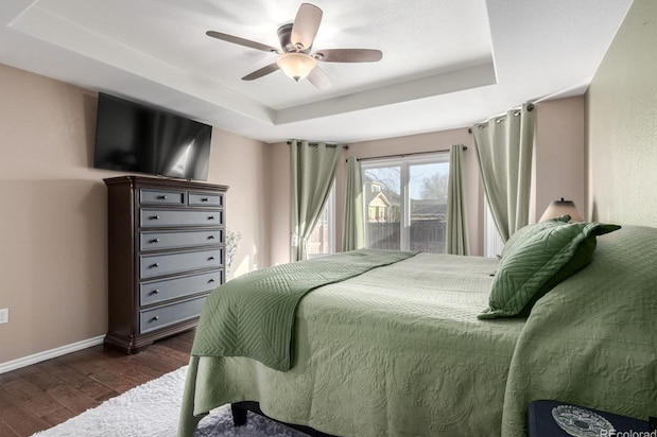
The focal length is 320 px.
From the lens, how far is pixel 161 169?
356 centimetres

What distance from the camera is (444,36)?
249 centimetres

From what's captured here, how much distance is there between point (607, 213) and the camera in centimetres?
233

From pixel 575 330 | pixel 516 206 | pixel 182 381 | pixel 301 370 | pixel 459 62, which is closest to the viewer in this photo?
pixel 575 330

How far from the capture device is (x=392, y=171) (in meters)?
4.89

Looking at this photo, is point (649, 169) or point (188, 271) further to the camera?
point (188, 271)

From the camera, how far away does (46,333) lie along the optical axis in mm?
2769

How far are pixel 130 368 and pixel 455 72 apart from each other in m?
3.81

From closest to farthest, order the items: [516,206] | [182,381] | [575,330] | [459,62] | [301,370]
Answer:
[575,330]
[301,370]
[182,381]
[459,62]
[516,206]

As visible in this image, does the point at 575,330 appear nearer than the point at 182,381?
Yes

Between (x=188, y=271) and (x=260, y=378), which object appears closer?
(x=260, y=378)

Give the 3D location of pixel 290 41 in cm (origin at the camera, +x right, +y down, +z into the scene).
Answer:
(-27, -127, 232)

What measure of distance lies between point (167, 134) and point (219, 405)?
298 cm

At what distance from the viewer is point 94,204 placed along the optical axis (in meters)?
3.09

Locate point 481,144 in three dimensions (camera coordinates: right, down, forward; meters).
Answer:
(1.86, -0.90, 3.94)

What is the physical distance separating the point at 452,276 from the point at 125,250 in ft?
9.12

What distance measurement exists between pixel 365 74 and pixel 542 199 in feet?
7.08

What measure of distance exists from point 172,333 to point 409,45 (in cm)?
338

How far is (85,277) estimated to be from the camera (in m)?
3.03

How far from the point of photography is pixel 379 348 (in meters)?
1.24

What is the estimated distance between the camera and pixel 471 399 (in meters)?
1.06

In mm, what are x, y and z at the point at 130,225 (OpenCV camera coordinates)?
(-1778, 60, 2906)

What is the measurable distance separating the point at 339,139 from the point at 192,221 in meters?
2.51
